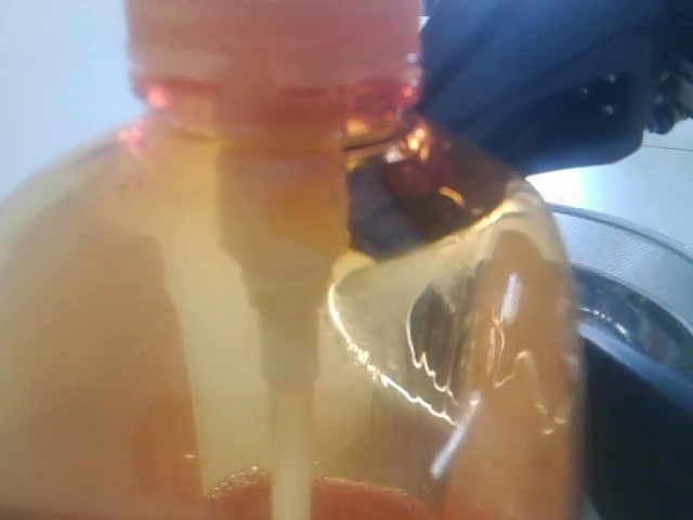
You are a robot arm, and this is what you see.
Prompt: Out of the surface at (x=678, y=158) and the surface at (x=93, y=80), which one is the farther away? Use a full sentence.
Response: Comparing the surface at (x=93, y=80) and the surface at (x=678, y=158), the more distant object is the surface at (x=678, y=158).

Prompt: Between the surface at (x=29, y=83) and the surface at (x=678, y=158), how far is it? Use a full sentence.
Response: A string stretched from the surface at (x=678, y=158) to the surface at (x=29, y=83) would measure 675 mm.

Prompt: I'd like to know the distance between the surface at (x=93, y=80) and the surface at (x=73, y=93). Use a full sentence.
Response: The actual distance between the surface at (x=93, y=80) and the surface at (x=73, y=93) is close to 22 mm.

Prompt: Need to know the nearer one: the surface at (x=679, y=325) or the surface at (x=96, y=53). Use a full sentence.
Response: Comparing the surface at (x=679, y=325) and the surface at (x=96, y=53), the smaller distance from the camera belongs to the surface at (x=679, y=325).

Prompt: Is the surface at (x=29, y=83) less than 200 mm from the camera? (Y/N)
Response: N.

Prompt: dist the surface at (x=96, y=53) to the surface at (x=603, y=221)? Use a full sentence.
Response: The actual distance between the surface at (x=96, y=53) and the surface at (x=603, y=221) is close to 374 mm.

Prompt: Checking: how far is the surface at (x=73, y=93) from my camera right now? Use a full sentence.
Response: Seen from the camera, the surface at (x=73, y=93) lies at a depth of 385 mm.

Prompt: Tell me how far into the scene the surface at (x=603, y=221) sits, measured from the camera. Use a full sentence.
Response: Looking through the camera, the surface at (x=603, y=221) is about 344 mm away.

